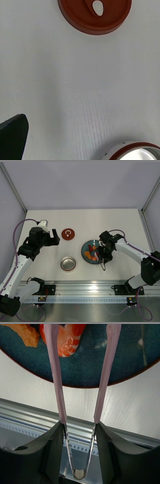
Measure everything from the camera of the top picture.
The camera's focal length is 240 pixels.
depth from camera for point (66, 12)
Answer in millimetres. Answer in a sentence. The camera is separated from point (66, 12) by 357 millimetres.
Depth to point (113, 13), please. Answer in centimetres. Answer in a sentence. From where the picture was taken, point (113, 13) is about 36.8 centimetres away.
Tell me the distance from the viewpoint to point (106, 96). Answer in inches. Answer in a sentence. Point (106, 96) lies at roughly 14.3 inches from the camera.
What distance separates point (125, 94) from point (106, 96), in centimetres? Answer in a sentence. Taking depth into account, point (125, 94) and point (106, 96) are 3.1 centimetres apart.
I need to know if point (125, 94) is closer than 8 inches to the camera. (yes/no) no
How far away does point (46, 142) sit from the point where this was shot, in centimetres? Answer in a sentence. The z-distance from the camera to point (46, 142) is 33.9 centimetres.
